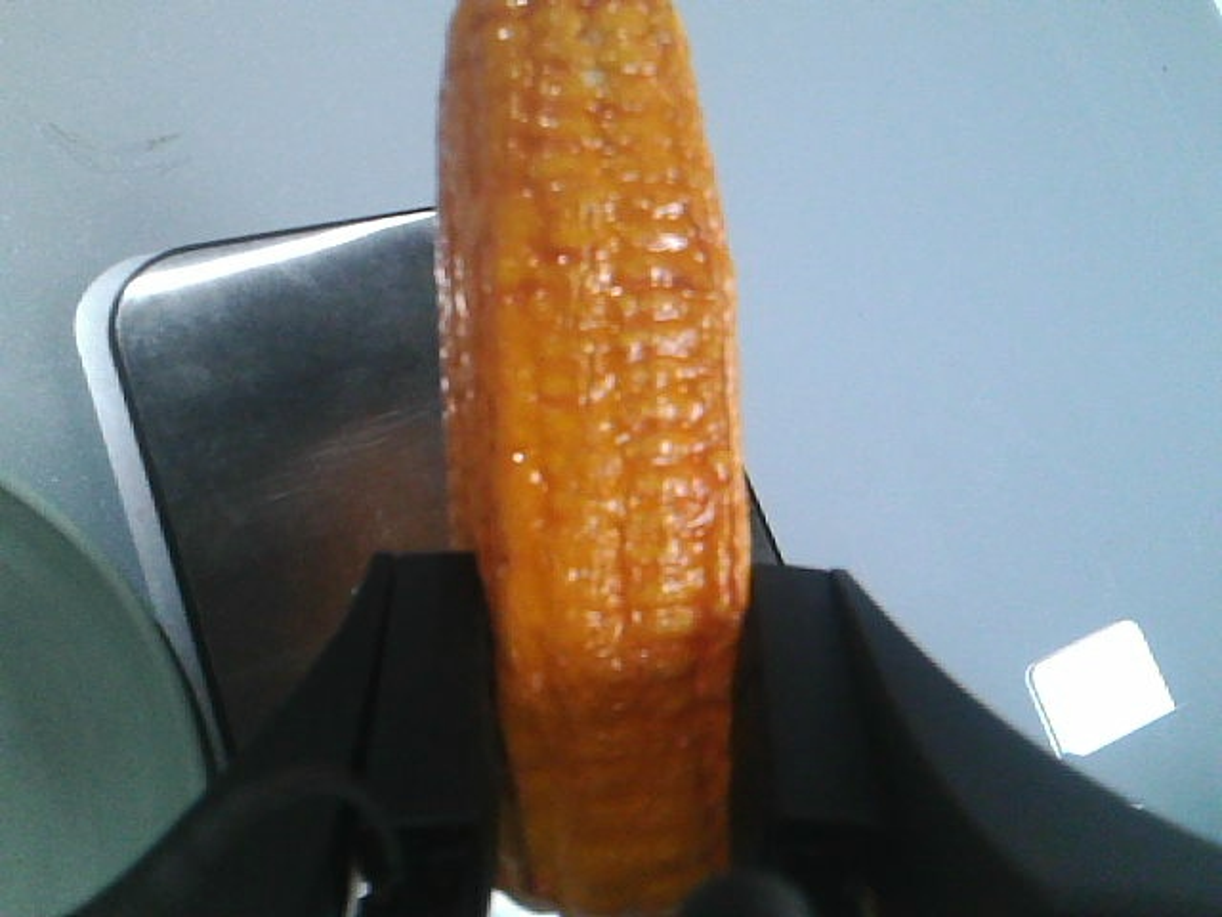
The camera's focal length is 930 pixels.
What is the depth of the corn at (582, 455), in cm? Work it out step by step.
Actual span ≈ 3.4 cm
Edge pixels: (449, 463), (739, 446)
Span in the image = sqrt((739 - 449)^2 + (463 - 446)^2) = 290 px
Distance from the camera = focal length * actual span / span in the image = 930 * 3.4 / 290 = 10.9 cm
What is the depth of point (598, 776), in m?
0.100
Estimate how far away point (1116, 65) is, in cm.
43.9
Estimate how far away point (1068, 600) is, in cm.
32.3
